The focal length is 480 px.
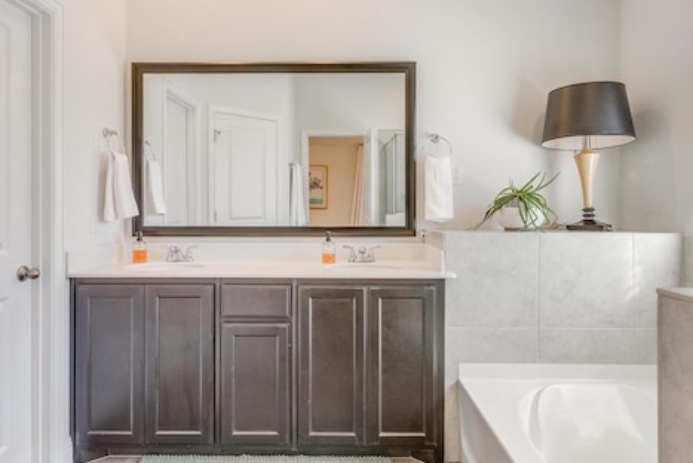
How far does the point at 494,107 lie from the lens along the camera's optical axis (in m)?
2.62

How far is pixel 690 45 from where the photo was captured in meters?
2.15

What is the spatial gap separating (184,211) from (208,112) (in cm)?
56

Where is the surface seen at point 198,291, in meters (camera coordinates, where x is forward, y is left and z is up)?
(2.16, 0.67, -0.27)

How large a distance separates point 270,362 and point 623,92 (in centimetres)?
209

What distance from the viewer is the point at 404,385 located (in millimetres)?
2184

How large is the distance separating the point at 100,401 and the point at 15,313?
56 cm

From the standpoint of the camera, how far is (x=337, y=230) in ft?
8.59

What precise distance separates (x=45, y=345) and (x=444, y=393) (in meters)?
1.74

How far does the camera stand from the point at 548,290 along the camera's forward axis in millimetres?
2218

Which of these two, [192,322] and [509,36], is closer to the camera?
[192,322]

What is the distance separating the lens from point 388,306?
2.18 meters

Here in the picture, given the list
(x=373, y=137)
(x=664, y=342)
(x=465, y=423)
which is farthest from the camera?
(x=373, y=137)

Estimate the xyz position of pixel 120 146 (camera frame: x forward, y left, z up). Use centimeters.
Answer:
(254, 121, 46)

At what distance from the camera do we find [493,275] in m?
2.22

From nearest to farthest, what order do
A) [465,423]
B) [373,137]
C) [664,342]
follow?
[664,342], [465,423], [373,137]

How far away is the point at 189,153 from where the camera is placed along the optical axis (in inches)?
102

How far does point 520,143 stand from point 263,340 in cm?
171

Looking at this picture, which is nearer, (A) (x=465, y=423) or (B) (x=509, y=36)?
(A) (x=465, y=423)

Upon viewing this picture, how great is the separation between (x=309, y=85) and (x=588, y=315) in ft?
5.87

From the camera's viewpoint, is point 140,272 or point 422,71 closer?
point 140,272

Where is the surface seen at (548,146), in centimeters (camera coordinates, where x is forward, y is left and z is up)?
(254, -106, 45)

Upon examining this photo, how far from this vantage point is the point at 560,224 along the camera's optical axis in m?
2.63
